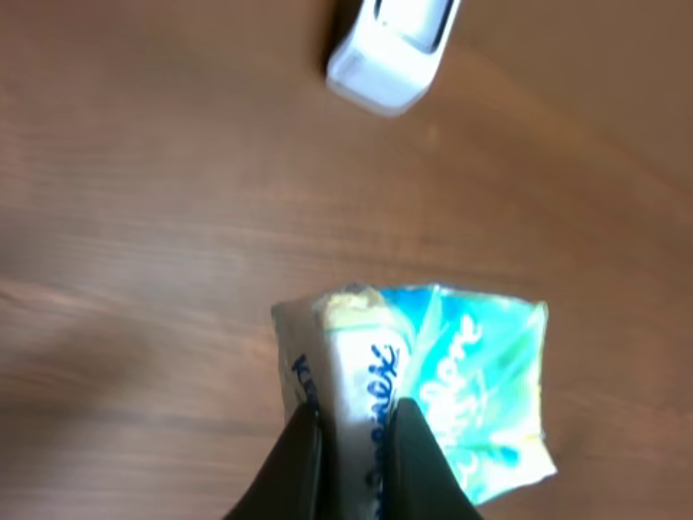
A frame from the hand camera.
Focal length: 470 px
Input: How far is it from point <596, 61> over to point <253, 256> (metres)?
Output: 0.477 metres
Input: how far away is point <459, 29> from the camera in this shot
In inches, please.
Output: 21.2 inches
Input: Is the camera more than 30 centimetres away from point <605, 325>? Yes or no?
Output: yes
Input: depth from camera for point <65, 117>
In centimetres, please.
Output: 31.0 centimetres
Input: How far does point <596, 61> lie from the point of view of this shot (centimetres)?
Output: 56.1 centimetres
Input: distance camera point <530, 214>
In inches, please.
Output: 22.2 inches
